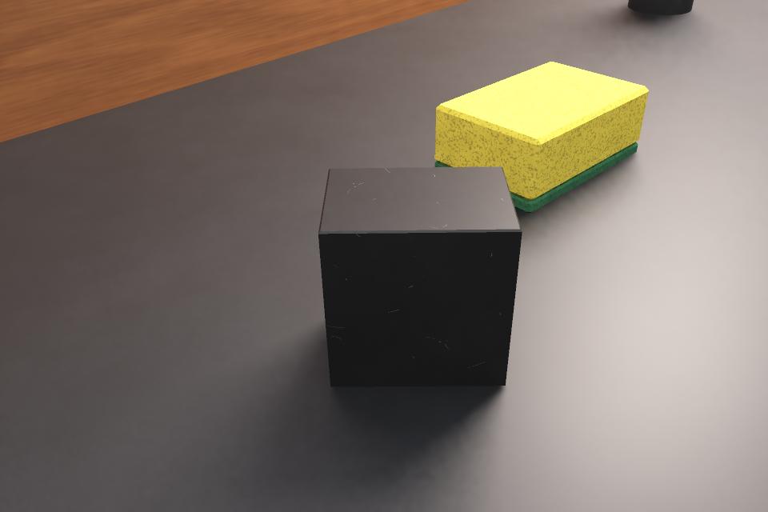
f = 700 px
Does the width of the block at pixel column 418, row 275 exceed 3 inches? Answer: no
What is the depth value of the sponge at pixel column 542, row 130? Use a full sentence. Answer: The depth of the sponge at pixel column 542, row 130 is 12.4 inches.
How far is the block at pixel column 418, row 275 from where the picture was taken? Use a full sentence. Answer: The distance from the camera to the block at pixel column 418, row 275 is 8.1 inches.
